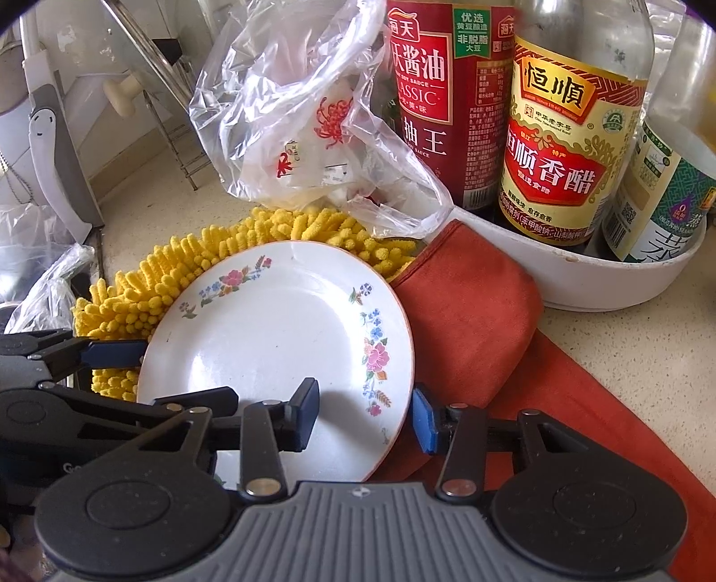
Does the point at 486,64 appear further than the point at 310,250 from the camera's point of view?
No

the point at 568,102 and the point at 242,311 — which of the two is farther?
the point at 242,311

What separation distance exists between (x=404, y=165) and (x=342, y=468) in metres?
0.14

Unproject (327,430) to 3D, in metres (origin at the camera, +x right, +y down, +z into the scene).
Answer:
(-0.017, 0.058, 0.154)

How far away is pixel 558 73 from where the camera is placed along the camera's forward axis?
0.09 metres

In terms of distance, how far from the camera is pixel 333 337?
0.595 feet

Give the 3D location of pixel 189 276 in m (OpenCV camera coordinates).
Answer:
(-0.122, -0.024, 0.212)

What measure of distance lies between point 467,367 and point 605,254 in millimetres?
133

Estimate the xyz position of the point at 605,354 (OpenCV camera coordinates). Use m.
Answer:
(0.154, 0.029, 0.169)

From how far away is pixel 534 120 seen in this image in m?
0.11

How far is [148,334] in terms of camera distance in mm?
199

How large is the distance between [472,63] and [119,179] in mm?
551

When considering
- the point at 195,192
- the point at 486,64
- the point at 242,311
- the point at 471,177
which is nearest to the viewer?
the point at 486,64

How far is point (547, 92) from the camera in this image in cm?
9.5

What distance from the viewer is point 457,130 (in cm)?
14.3

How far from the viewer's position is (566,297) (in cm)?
16.6

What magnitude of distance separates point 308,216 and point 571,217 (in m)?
0.16

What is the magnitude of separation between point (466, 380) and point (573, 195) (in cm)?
10.4

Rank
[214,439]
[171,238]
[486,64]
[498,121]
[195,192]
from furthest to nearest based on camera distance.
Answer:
[195,192] → [171,238] → [498,121] → [486,64] → [214,439]

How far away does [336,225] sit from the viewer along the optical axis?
0.21 m

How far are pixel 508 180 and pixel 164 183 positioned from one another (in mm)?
411

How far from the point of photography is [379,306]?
0.582 ft

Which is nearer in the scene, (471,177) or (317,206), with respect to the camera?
(471,177)
